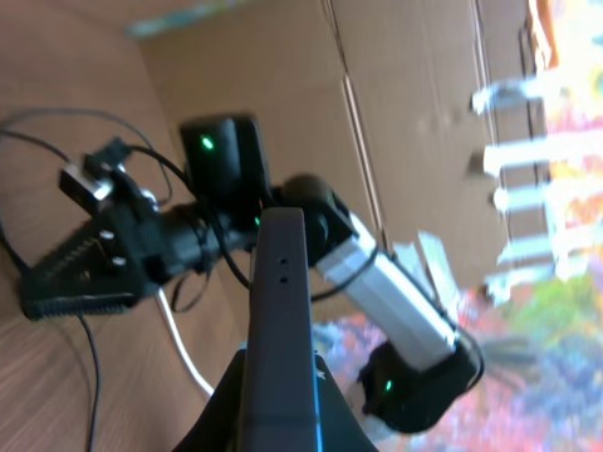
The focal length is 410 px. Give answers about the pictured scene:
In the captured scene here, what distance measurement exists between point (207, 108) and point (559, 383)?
1.214 metres

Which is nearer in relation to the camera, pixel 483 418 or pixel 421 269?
pixel 421 269

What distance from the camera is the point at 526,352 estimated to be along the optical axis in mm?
1144

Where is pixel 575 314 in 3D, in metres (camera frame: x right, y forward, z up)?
(0.736, 1.114, -0.238)

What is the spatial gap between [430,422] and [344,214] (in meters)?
0.258

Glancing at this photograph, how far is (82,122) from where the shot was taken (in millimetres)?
599

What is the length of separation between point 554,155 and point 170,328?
3.097ft

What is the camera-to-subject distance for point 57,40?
0.586 meters

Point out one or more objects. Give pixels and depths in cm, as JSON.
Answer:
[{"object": "phone", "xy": [283, 289], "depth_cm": 8.5}]

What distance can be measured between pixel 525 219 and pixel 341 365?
24.26 inches

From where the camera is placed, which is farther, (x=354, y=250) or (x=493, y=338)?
(x=493, y=338)

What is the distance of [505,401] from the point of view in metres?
1.187

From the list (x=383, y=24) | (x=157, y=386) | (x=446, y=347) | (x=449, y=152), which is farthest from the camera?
(x=449, y=152)

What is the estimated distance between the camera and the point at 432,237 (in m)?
1.034

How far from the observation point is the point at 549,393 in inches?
46.52

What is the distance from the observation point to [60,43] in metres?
0.593

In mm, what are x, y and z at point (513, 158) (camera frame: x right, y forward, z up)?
(501, 983, 159)

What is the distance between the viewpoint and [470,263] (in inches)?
41.58
